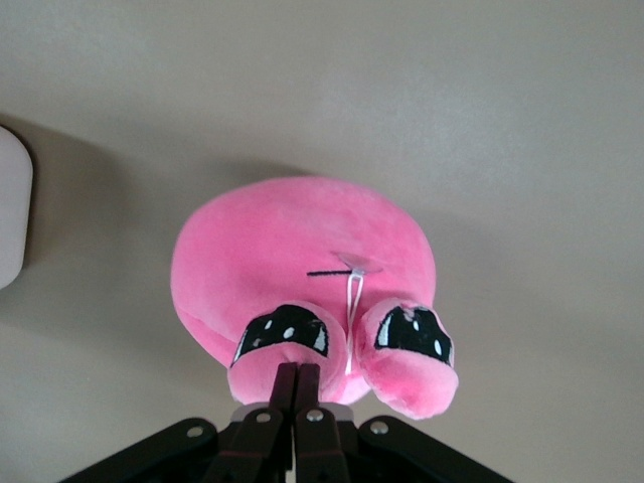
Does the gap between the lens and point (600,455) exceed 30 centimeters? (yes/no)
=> yes
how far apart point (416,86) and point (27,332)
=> The distance is about 55.8 centimeters.
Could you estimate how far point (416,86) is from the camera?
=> I'd say 39.4 centimeters.
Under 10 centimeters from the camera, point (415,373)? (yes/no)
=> no
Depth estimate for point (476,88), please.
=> 39.0 centimeters.
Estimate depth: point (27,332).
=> Somewhere near 49.6 centimeters.
